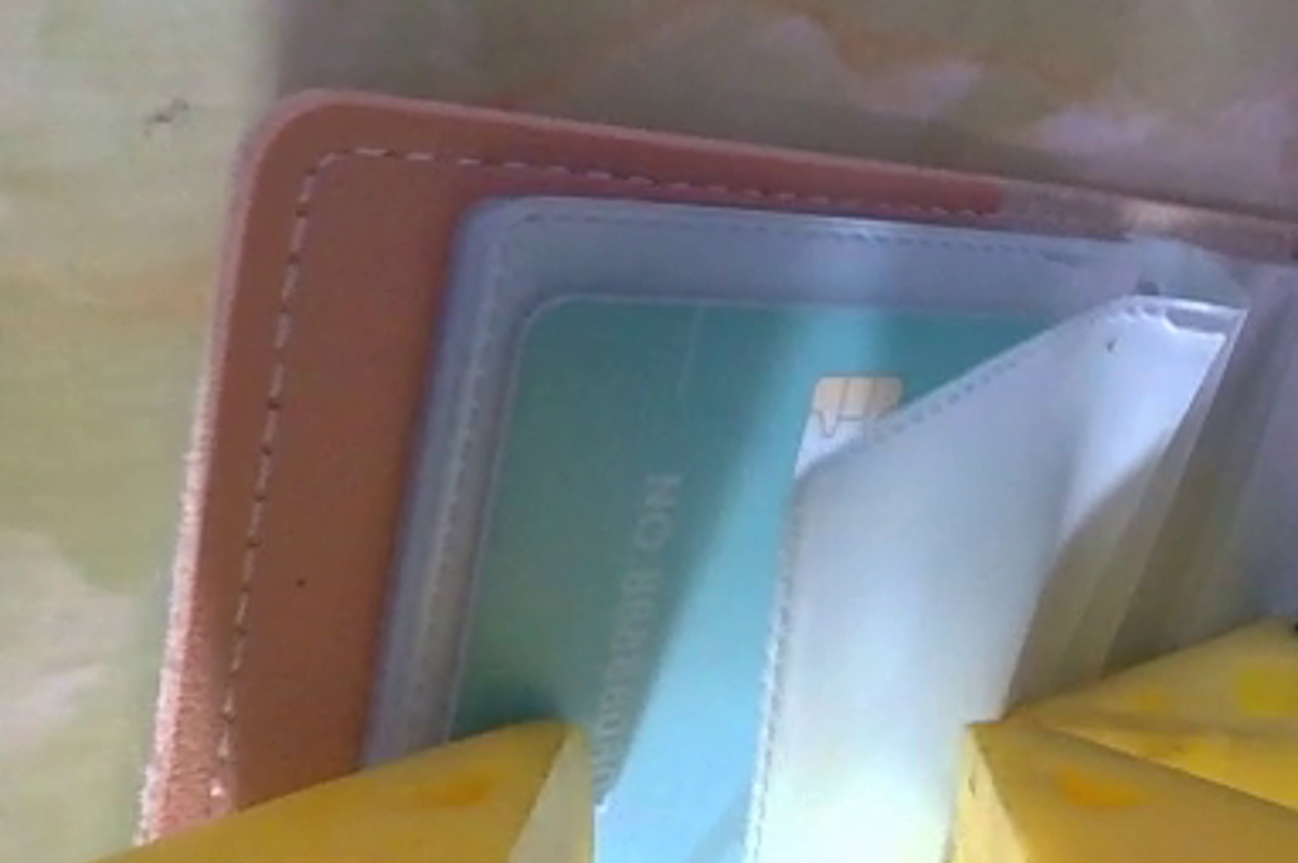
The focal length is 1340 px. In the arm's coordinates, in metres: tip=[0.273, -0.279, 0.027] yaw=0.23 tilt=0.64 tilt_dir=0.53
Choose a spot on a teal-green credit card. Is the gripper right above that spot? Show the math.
Teal-green credit card: at (640, 494)
Where the gripper would land: (716, 657)
Offset right in the picture: about -0.006 m
Offset up in the picture: about 0.016 m
Picture right, in the arm's axes = (cos(yaw), sin(yaw)) = (cos(0.23), sin(0.23)) = (0.974, 0.228)
Picture up, in the arm's axes = (-sin(yaw), cos(yaw)) = (-0.228, 0.974)
Move = offset right * picture right + offset up * picture up = -0.006 * (0.974, 0.228) + 0.016 * (-0.228, 0.974) = (-0.009, 0.014) m
New position = tip + move = (0.273, -0.279) + (-0.009, 0.014) = (0.264, -0.265) m
Length of the move = sqrt((-0.009)^2 + 0.014^2) = 0.017 m
Lined up (within 0.02 m)? 0.017 < 0.02, so yes
